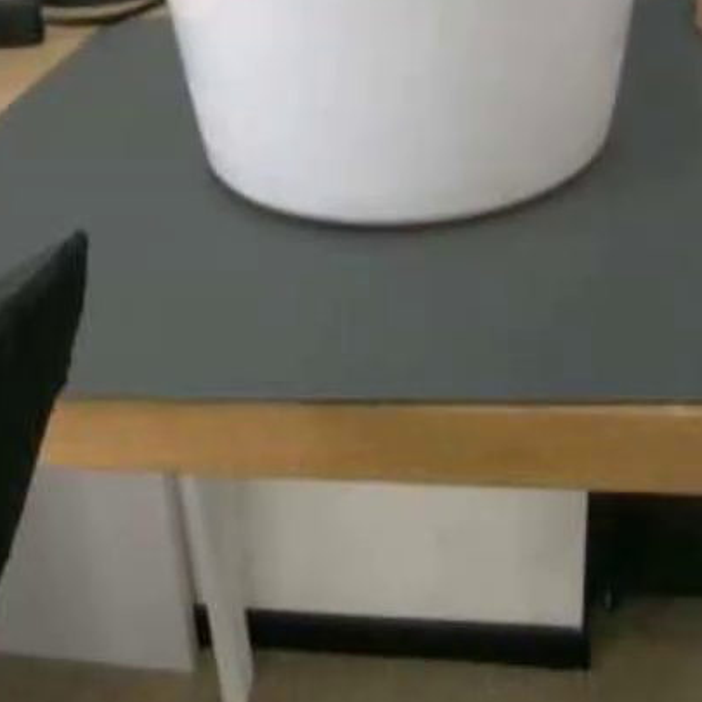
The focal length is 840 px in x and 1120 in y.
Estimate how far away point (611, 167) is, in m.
0.358
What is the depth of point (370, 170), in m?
0.318
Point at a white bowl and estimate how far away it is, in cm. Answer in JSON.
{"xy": [403, 9], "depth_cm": 28.6}
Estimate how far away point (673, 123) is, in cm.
38.6
